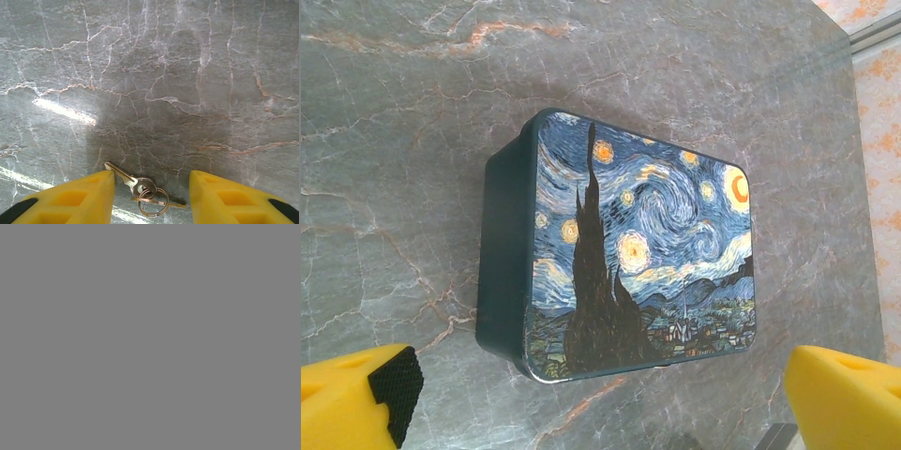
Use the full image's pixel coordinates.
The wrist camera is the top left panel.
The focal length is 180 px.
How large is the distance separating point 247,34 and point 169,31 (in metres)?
0.032

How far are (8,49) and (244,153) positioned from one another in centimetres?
11.8

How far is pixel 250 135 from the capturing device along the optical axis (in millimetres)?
85

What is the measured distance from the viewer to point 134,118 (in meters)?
0.086

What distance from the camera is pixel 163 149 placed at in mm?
89

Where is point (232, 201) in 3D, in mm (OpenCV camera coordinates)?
(33, 37, 74)

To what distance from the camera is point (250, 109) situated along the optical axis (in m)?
0.081

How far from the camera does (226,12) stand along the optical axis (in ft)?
0.236

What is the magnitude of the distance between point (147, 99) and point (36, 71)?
0.052m

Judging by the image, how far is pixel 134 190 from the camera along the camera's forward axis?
0.311 feet

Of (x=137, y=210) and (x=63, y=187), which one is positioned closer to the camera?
(x=63, y=187)

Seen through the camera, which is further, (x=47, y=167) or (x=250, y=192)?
(x=47, y=167)

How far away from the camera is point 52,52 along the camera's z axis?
0.262 feet

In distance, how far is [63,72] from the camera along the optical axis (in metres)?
0.082

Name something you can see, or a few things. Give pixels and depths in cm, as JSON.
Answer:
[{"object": "grey veined worktop", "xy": [187, 69], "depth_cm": 7.9}, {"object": "small metal key", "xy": [120, 171], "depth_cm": 9.3}]

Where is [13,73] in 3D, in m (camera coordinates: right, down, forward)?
(-0.064, -0.017, 0.083)

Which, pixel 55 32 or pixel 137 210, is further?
pixel 137 210
